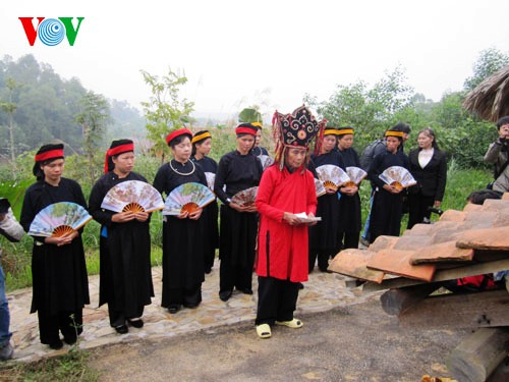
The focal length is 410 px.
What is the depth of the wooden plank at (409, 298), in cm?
222.1
